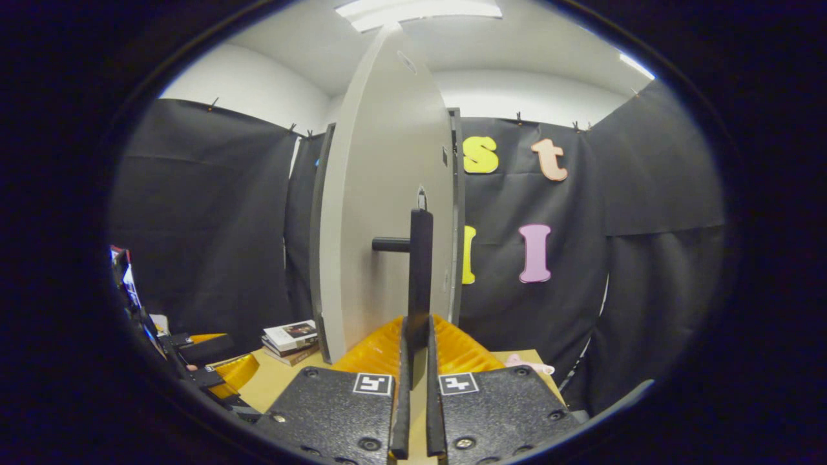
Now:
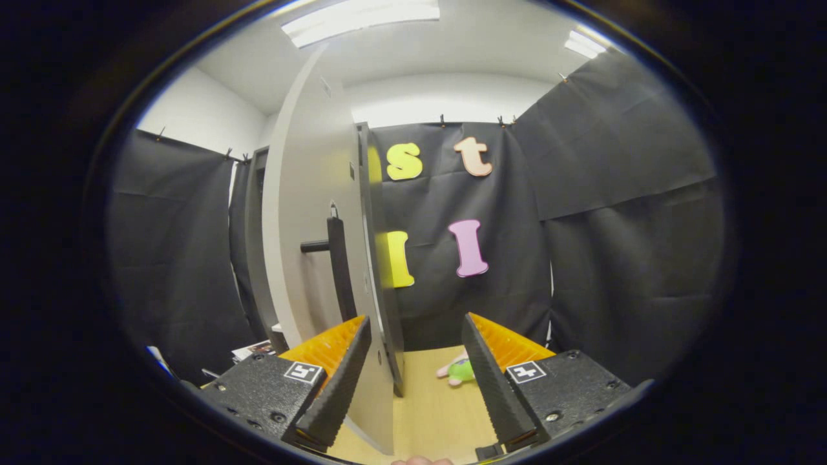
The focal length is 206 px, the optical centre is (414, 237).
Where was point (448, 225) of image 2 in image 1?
[519, 227]
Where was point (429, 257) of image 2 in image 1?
[493, 257]
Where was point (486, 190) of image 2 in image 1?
[560, 196]
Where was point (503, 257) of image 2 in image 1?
[566, 268]
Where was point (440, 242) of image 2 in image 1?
[508, 243]
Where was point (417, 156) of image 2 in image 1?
[493, 151]
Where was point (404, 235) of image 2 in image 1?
[473, 231]
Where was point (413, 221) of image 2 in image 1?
[483, 218]
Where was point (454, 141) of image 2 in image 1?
[531, 140]
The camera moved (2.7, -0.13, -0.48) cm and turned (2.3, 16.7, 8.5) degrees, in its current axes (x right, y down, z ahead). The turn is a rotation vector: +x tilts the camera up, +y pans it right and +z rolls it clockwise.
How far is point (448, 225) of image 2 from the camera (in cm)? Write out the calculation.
Match in image 1: (519, 227)
Lens distortion: too large to triangulate
Depth ≈ 66.4 cm
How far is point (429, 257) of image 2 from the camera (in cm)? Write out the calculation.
Match in image 1: (493, 257)
Lens distortion: small
With the camera's turn undone = (493, 257) rotated by (-2.3, -16.7, -8.5) degrees = (432, 257)
Disparity in x = 432 - 429 = 3 px, too small to triangulate
Depth ≈ 65.7 cm
